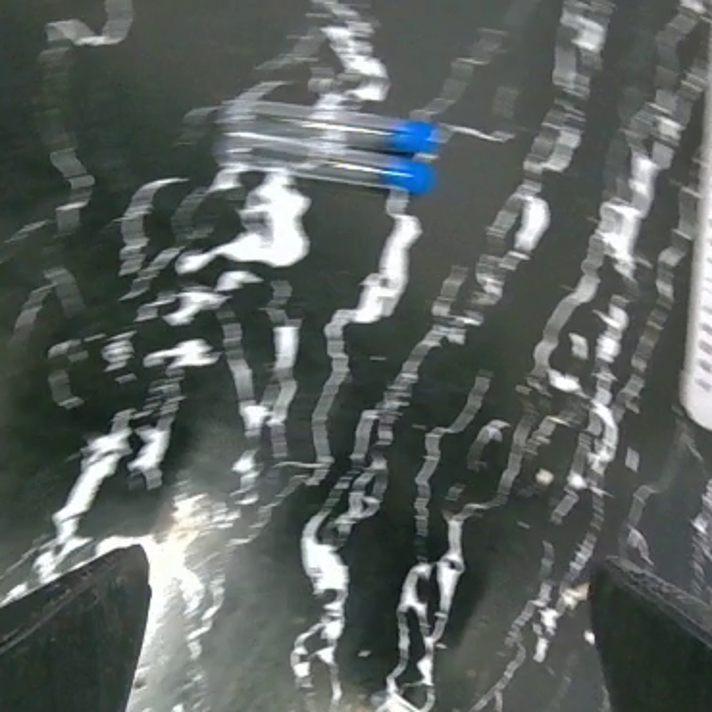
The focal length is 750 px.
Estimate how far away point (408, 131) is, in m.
0.317
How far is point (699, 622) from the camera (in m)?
0.104
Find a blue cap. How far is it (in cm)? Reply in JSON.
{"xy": [406, 174], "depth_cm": 31.9}
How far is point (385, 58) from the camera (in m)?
0.316
